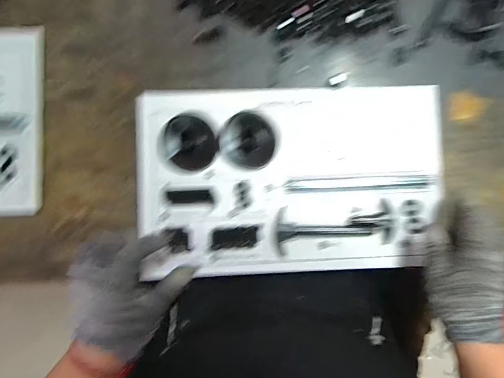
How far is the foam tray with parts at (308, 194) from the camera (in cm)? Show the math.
Opposite edges: (138, 183), (443, 175)
Physical size ≈ 37.9 cm
Apparent size = √((443 − 138)² + (183 − 175)²) = 305 px
Focal length ≈ 310 px
Depth = focal length × physical size ÷ apparent size = 310 × 37.9 ÷ 305 = 38.5 cm
